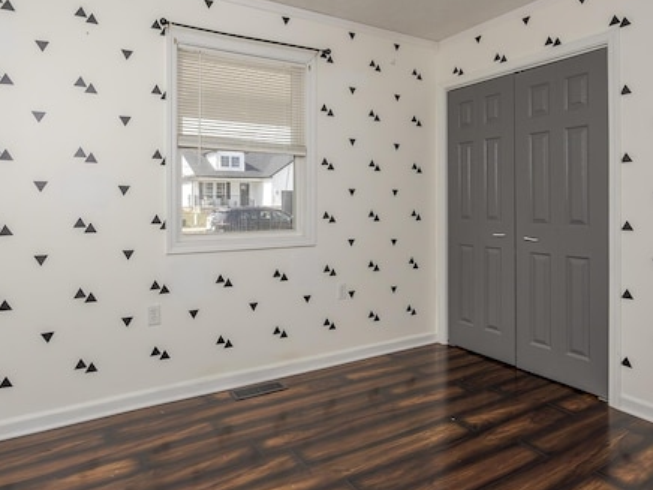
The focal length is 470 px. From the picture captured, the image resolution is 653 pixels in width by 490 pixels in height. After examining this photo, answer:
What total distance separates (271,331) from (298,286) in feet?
1.20

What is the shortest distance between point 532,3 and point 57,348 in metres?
3.68

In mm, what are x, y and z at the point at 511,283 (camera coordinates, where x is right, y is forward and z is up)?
(1351, 3460, -278)

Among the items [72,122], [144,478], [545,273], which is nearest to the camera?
[144,478]

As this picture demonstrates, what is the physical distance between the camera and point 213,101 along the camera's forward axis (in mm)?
2994

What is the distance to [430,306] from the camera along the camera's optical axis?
405 centimetres

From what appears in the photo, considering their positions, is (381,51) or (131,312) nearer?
(131,312)

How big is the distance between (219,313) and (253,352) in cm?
38

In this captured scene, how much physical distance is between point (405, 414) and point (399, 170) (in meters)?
1.89

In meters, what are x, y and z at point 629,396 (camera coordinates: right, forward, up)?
(1.75, 2.79, -0.87)

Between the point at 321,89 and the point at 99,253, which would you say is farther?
the point at 321,89

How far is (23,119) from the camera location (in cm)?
242

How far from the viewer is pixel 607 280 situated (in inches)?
113

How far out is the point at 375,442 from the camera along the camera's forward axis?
2.44 meters

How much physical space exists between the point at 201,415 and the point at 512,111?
2.89 metres

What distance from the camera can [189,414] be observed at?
2.74 meters

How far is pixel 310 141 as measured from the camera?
10.9 feet

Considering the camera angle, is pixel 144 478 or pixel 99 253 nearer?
pixel 144 478

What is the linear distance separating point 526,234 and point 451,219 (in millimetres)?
723

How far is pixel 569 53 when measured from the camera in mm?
2941

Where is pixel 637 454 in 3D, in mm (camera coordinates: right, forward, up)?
(1482, 2316, -995)

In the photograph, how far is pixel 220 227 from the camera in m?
3.15

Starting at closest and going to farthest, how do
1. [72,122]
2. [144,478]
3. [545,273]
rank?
1. [144,478]
2. [72,122]
3. [545,273]
